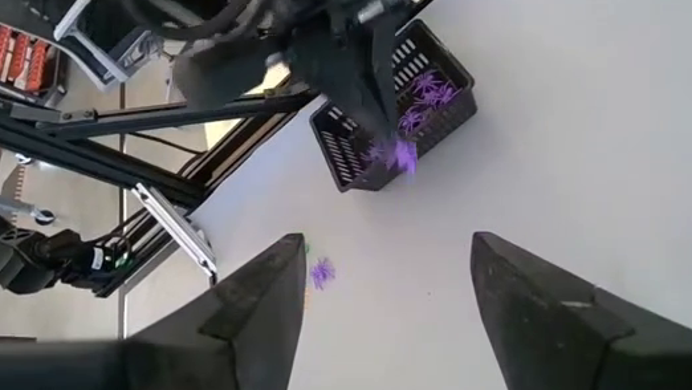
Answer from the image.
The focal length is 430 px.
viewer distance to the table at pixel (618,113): 32.9 cm
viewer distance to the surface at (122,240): 71.1 cm
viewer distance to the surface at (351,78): 25.5 cm
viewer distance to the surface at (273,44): 22.2 cm
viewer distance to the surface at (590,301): 6.7 cm
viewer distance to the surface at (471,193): 38.4 cm
